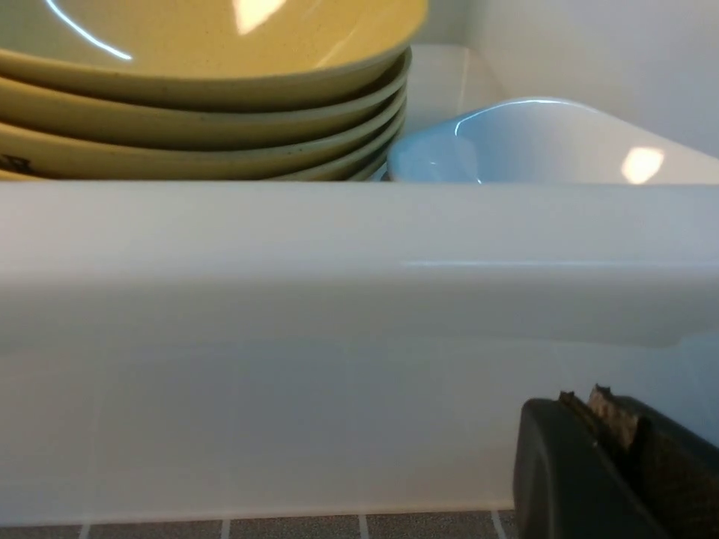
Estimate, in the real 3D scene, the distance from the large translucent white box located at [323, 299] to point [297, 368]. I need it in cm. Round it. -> 4
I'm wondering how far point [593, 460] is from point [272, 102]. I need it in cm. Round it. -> 15
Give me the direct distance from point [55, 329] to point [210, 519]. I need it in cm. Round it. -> 14
